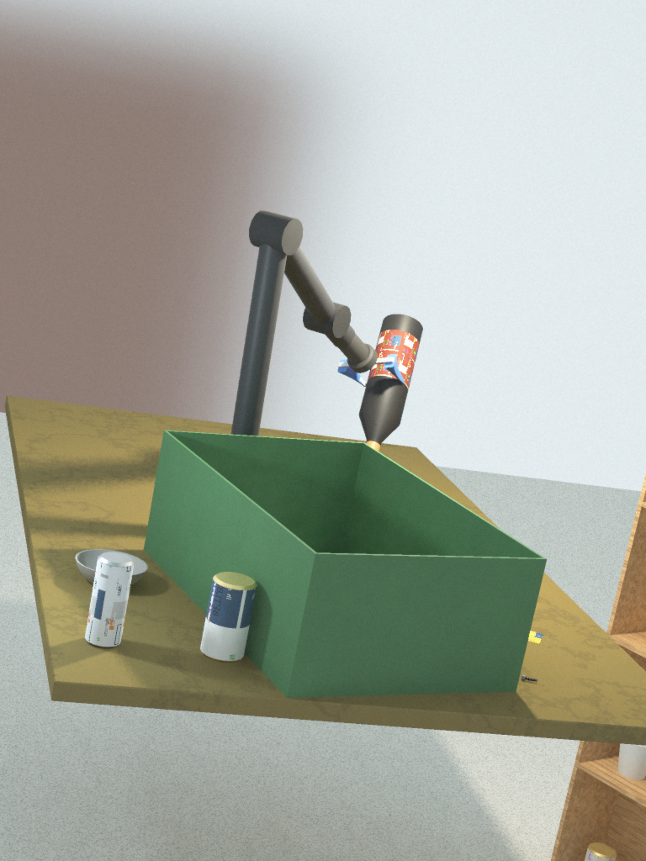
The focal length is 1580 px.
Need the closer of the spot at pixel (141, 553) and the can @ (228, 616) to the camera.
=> the can @ (228, 616)
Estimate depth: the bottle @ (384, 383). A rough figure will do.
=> 3.2 m
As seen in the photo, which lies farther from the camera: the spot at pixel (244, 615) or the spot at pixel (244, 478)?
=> the spot at pixel (244, 478)
